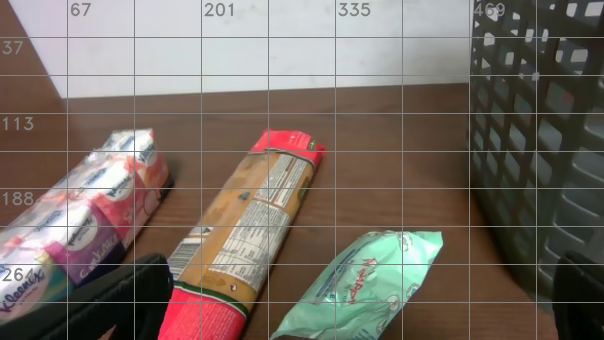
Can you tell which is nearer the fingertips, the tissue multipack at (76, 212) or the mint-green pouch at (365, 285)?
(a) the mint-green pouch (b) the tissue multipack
(a)
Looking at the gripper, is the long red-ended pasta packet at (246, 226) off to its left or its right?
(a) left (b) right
(a)
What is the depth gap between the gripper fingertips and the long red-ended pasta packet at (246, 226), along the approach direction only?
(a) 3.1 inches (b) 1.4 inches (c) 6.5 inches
(c)
